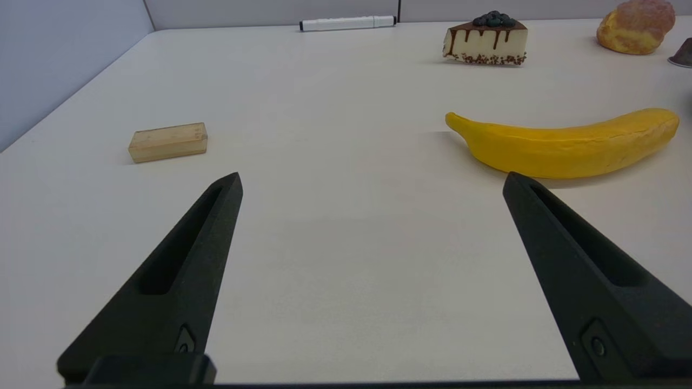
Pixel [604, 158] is 0.018m above the table.
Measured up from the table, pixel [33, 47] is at 0.057m.
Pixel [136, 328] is 0.112m above the table.
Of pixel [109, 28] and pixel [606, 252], pixel [606, 252] is higher.
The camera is 0.173m above the table.
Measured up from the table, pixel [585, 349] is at 0.093m.
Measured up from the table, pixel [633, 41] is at 0.016m.
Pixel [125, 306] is 0.111m above the table.
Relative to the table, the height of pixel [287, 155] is 0.000m.
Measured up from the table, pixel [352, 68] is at 0.000m.
